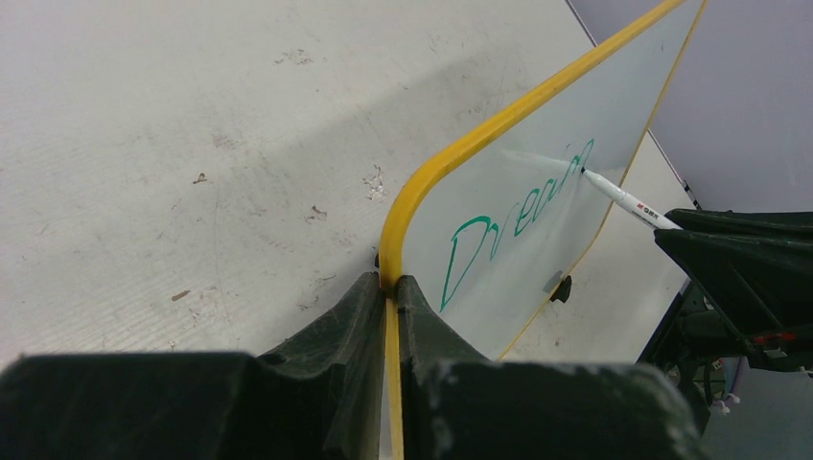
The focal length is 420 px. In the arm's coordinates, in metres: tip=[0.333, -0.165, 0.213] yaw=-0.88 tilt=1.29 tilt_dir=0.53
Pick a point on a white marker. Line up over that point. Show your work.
White marker: pixel (625, 200)
Going straight down, the gripper lands at: (270, 338)
Gap right in the image ≈ 0.176 m
Gap up in the image ≈ 0.080 m
Image right, in the arm's axes = (cos(yaw), sin(yaw)) = (cos(-0.88), sin(-0.88)) = (0.637, -0.771)
Image up, in the arm's axes = (-sin(yaw), cos(yaw)) = (0.771, 0.637)
Move = gap right · image right + gap up · image up = 0.176 · (0.637, -0.771) + 0.080 · (0.771, 0.637) = (0.174, -0.085) m
Target = tip + move = (0.333, -0.165) + (0.174, -0.085) = (0.507, -0.250) m
Distance to move = √(0.174² + (-0.085)²) = 0.194 m
Lined up before the move (within 0.02 m)? 0.194 ≥ 0.02, so no
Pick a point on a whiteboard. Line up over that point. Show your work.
Whiteboard: pixel (500, 229)
Going straight down, the gripper lands at: (270, 338)
Gap right in the image ≈ 0.066 m
Gap up in the image ≈ 0.038 m
Image right, in the arm's axes = (cos(yaw), sin(yaw)) = (cos(-0.88), sin(-0.88)) = (0.637, -0.771)
Image up, in the arm's axes = (-sin(yaw), cos(yaw)) = (0.771, 0.637)
Move = gap right · image right + gap up · image up = 0.066 · (0.637, -0.771) + 0.038 · (0.771, 0.637) = (0.071, -0.027) m
Target = tip + move = (0.333, -0.165) + (0.071, -0.027) = (0.404, -0.192) m
Distance to move = √(0.071² + (-0.027)²) = 0.076 m
Lined up before the move (within 0.02 m)? 0.076 ≥ 0.02, so no
